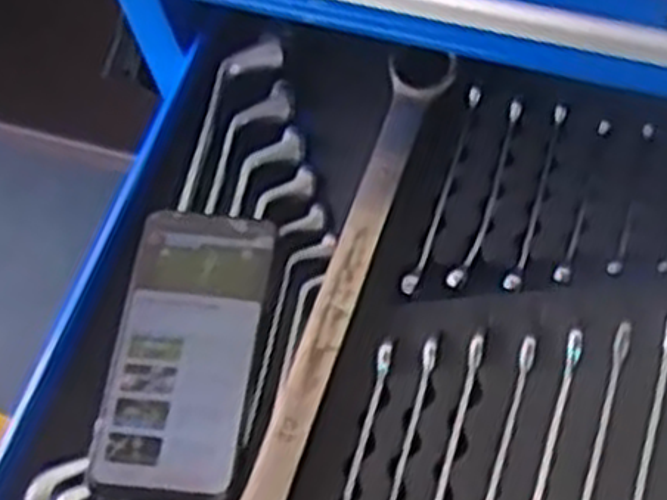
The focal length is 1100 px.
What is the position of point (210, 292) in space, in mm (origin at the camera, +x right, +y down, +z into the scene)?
(-68, 24, 623)

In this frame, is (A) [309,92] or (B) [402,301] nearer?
(B) [402,301]

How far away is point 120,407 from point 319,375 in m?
0.106

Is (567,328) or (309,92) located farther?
(309,92)

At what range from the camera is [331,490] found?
0.573 m

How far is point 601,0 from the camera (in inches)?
20.50

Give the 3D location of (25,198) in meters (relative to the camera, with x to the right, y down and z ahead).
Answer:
(-0.430, -0.073, 1.599)

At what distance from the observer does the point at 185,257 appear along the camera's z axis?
0.630m

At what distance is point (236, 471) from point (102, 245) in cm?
15.7

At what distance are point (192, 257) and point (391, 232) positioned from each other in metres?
0.113

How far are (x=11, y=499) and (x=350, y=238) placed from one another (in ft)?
0.739

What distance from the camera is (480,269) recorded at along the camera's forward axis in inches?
24.46

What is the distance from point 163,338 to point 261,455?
0.087 metres

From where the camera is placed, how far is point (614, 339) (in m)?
0.587

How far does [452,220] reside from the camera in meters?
0.636

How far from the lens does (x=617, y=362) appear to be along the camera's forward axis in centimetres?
58.1

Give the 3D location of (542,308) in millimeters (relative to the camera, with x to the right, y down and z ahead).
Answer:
(117, 33, 605)

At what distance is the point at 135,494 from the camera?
58.4 cm

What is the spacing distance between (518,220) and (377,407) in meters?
0.140

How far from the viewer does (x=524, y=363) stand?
0.589 metres
